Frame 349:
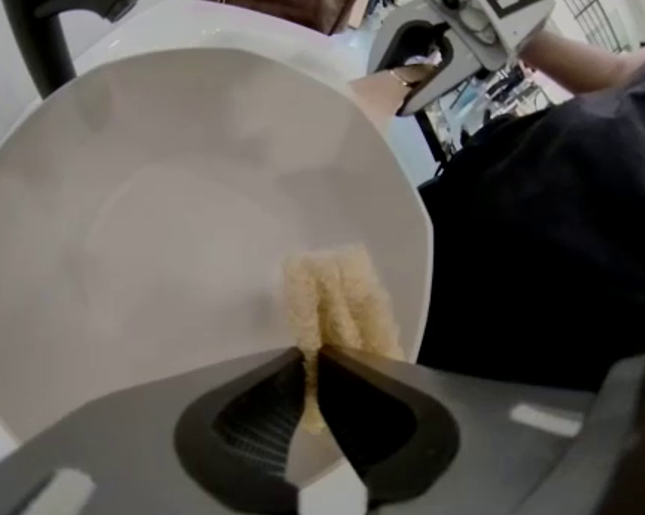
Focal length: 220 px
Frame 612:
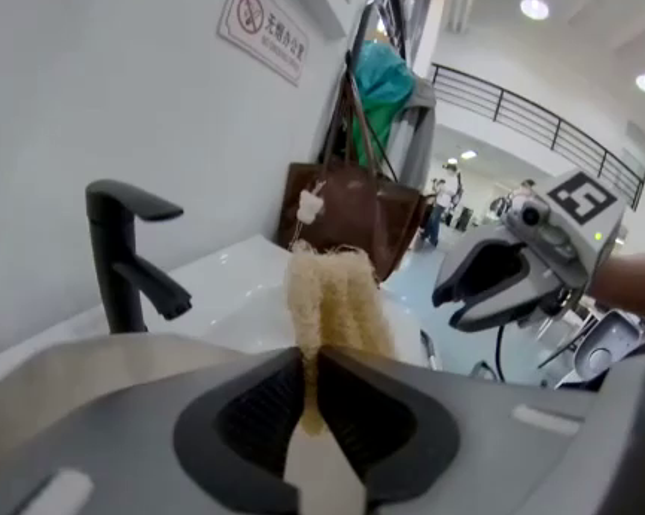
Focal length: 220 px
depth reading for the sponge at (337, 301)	11.6 centimetres.
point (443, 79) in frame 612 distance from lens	371.1 centimetres.
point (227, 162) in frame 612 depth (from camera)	36.1 centimetres.
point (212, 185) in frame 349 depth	18.7 centimetres.
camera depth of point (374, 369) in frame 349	7.9 centimetres.
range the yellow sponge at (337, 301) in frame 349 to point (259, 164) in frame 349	15.5 centimetres.
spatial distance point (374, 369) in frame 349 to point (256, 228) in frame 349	16.0 centimetres.
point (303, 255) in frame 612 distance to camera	11.6 centimetres.
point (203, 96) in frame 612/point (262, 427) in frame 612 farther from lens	Point (203, 96) in frame 612.
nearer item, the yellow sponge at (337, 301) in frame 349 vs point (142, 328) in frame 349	The yellow sponge at (337, 301) in frame 349.
